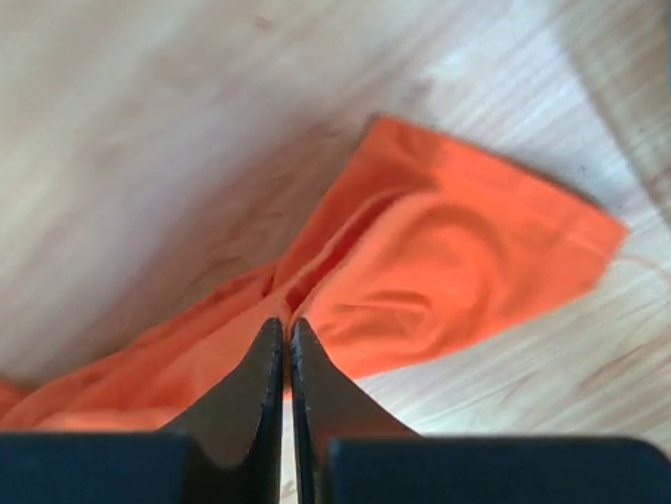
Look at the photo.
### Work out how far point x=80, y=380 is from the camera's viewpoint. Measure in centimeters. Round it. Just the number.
36

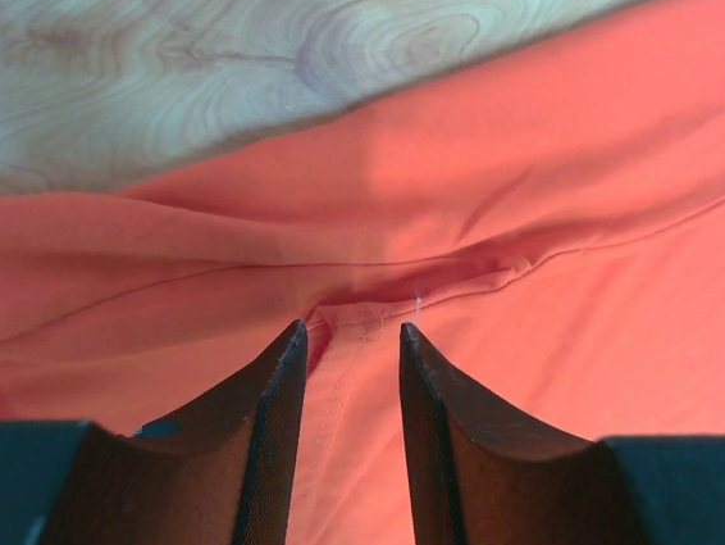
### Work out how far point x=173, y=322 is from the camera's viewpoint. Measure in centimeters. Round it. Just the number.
14

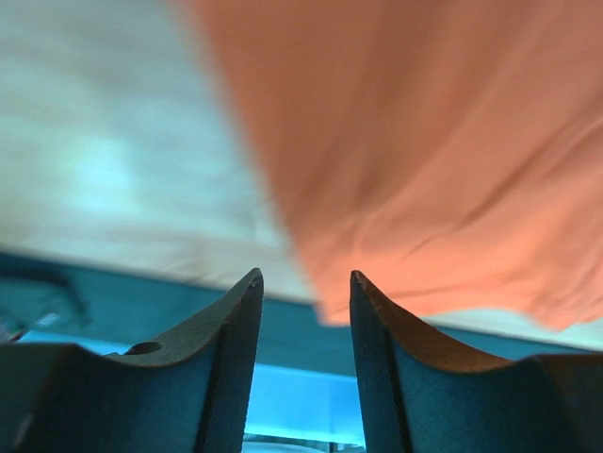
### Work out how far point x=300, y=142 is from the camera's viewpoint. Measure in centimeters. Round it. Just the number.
12

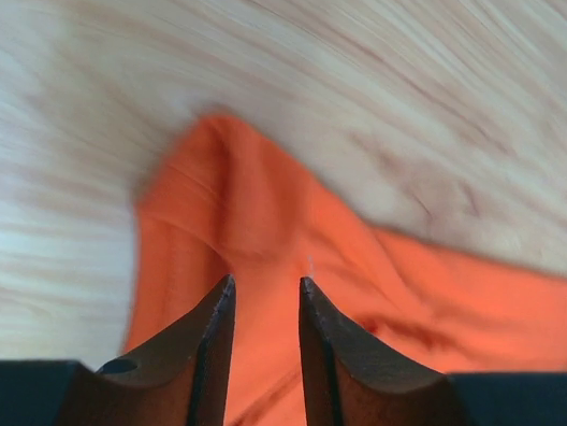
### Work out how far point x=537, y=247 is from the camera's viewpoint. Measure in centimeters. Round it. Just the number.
34

